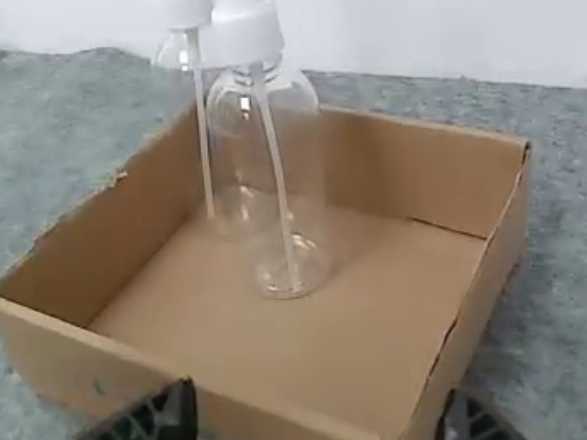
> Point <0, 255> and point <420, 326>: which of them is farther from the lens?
point <0, 255>
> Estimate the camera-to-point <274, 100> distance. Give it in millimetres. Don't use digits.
three hundred fifty-two millimetres
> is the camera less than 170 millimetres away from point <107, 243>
no
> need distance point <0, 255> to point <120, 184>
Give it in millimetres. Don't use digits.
one hundred thirteen millimetres
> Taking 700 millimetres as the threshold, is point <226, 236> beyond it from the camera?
no
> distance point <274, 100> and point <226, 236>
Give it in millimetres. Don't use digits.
one hundred twenty millimetres
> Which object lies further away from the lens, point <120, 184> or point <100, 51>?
point <100, 51>
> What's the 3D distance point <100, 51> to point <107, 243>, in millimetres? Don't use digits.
three hundred thirteen millimetres
